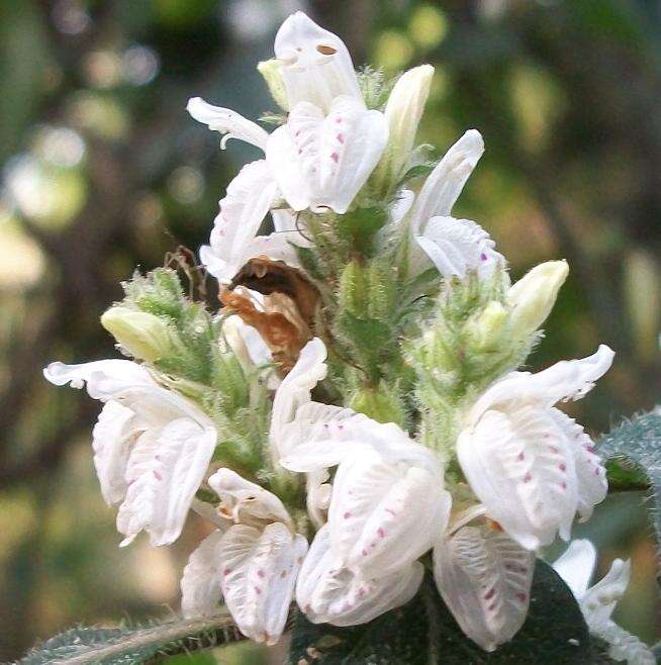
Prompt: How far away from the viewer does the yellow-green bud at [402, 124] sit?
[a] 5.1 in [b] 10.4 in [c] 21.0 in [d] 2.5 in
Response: [a]

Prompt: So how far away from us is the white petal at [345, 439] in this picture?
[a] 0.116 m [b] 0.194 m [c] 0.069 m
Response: [a]

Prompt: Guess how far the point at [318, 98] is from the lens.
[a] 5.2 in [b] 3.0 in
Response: [a]

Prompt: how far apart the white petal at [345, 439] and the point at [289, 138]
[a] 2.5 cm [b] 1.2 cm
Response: [a]

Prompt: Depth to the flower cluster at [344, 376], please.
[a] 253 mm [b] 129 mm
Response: [b]

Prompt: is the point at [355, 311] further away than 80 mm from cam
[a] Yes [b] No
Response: [a]

